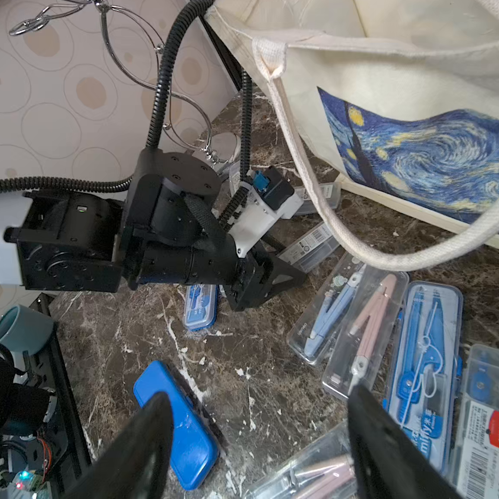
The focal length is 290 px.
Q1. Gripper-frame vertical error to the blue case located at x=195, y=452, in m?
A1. down 0.250

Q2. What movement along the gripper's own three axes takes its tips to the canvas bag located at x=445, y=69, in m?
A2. right 0.099, up 0.094, forward 0.114

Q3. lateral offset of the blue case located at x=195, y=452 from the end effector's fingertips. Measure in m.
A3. left 0.071

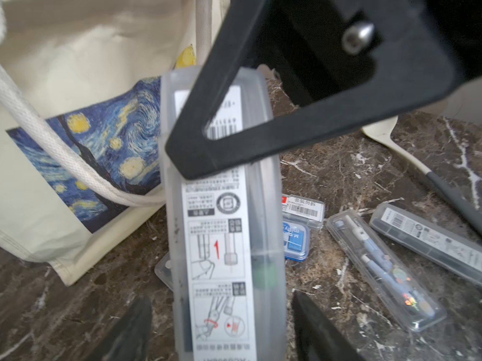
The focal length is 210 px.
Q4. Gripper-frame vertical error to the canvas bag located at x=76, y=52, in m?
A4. up 0.102

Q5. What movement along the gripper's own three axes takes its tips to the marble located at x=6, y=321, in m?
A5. left 0.277, down 0.179, forward 0.104

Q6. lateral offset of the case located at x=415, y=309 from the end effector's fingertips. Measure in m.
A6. right 0.205

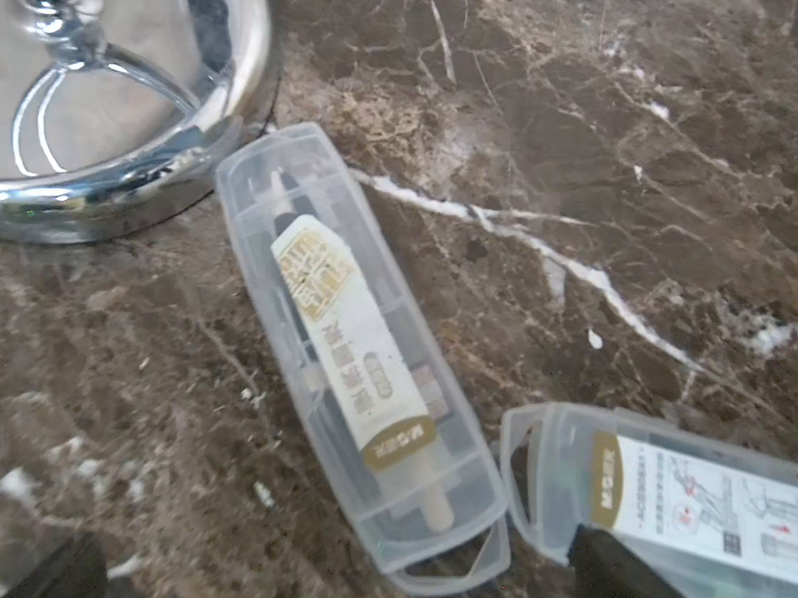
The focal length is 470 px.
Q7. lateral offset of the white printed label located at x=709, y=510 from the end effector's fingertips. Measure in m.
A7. right 0.105

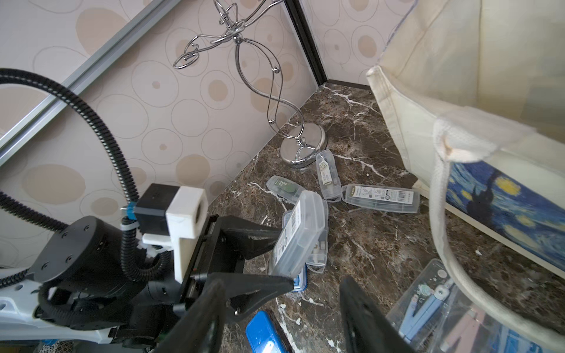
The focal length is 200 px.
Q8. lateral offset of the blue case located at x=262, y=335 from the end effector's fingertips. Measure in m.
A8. left 0.036

